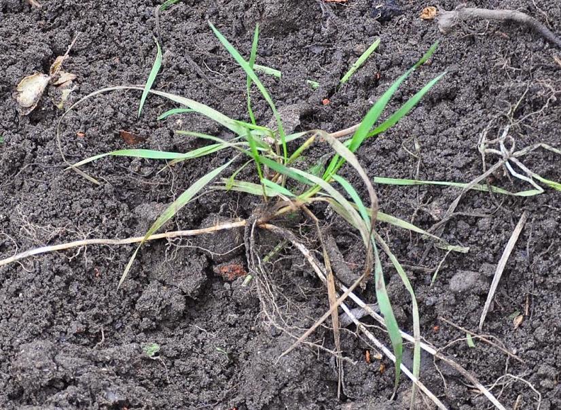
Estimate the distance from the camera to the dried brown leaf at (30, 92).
66.7 cm.
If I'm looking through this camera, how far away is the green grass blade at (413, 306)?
57.7 cm.
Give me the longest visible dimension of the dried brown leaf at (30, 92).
3.3 cm.
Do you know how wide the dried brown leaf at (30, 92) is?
1.9 cm.
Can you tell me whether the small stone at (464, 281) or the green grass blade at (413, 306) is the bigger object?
The green grass blade.
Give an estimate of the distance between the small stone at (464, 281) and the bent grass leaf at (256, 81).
19.0 cm.
